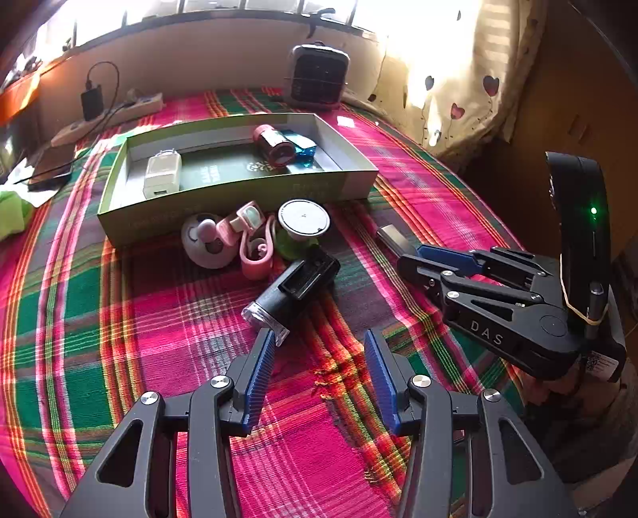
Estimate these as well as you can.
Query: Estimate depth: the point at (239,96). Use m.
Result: Somewhere near 0.407 m.
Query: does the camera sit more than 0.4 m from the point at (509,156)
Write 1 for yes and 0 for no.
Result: 1
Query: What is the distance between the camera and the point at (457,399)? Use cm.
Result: I'd say 6.8 cm.
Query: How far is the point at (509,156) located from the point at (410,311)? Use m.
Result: Around 0.950 m, point to point.
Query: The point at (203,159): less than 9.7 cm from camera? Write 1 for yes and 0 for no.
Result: 0
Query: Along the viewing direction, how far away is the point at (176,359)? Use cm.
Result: It's 11.6 cm away.
